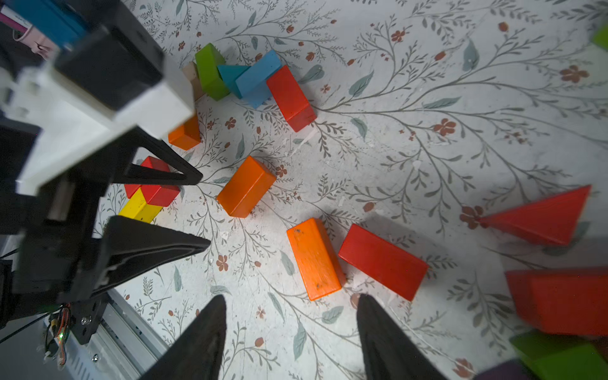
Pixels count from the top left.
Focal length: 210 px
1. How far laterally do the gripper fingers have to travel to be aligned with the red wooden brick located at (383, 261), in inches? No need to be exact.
Maybe 3 inches to the right.
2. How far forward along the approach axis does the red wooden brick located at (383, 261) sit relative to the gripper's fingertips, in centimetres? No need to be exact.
6 centimetres along the approach axis.
